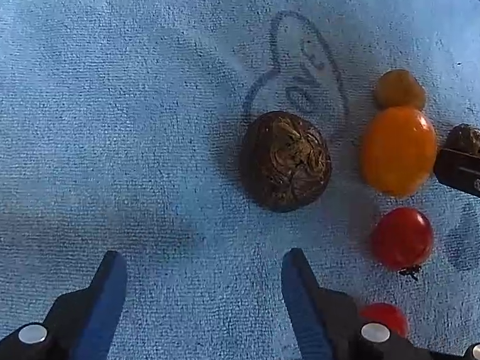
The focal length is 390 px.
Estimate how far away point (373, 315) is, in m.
0.143
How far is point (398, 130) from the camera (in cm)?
15.6
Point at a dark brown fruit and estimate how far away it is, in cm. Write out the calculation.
Position in the image: (286, 166)
Opposite edges: (285, 112), (285, 211)
Size in pixels = 211 - 112 = 99 px
Real size ~ 4.1 cm
Distance = focal length * real size / size in pixels = 390 * 4.1 / 99 = 16.2 cm
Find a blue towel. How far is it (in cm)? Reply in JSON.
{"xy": [38, 22], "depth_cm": 17.5}
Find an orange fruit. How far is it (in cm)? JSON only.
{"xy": [401, 141], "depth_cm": 15.5}
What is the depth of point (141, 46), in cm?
18.0
